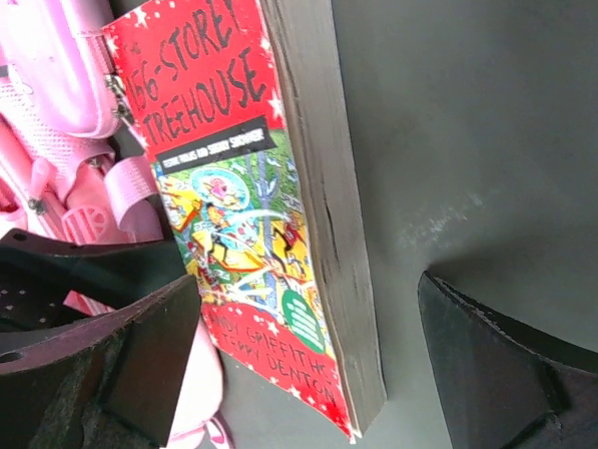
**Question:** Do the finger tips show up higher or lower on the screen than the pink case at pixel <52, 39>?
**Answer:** Lower.

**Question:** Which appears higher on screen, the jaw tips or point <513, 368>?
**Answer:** The jaw tips.

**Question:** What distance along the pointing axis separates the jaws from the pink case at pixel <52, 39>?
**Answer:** About 0.111 m.

